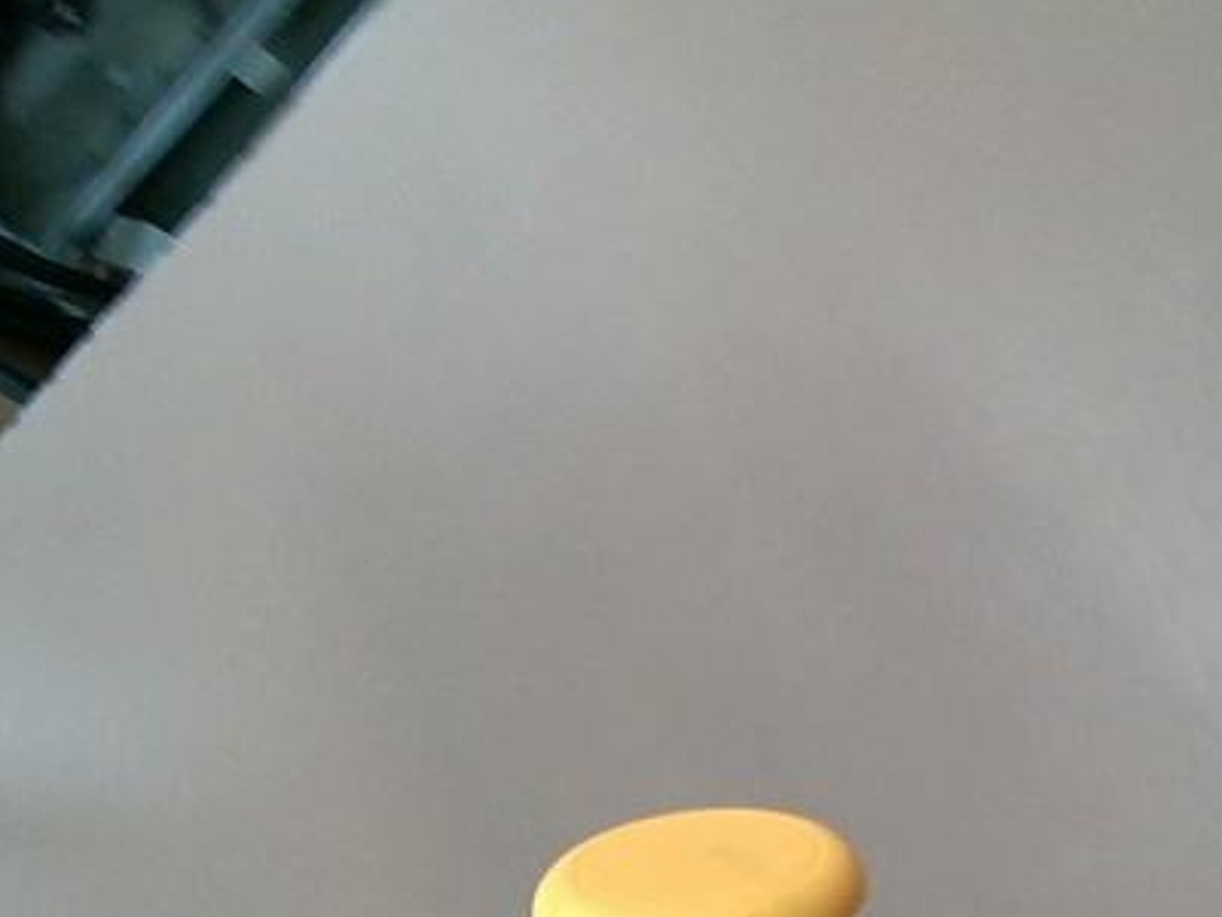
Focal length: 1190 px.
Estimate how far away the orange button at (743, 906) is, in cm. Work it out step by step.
True size: about 3.6 cm
Endpoints: (533, 906), (859, 906)
Size in the image = 859 - 533 = 326 px
Distance = focal length * true size / size in the image = 1190 * 3.6 / 326 = 13.1 cm
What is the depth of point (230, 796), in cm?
52.1
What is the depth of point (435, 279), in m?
0.559
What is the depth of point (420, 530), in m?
0.510
